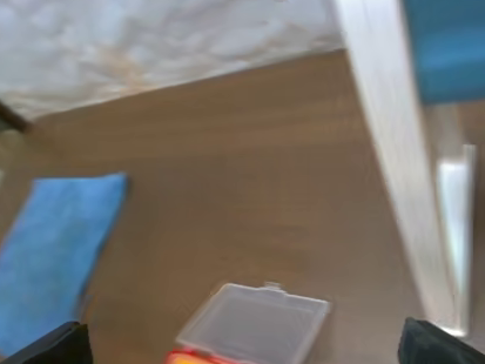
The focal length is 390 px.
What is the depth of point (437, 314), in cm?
28.2
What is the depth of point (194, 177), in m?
0.54
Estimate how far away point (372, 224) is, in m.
0.37
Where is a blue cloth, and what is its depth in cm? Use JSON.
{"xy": [29, 294], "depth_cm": 62.3}
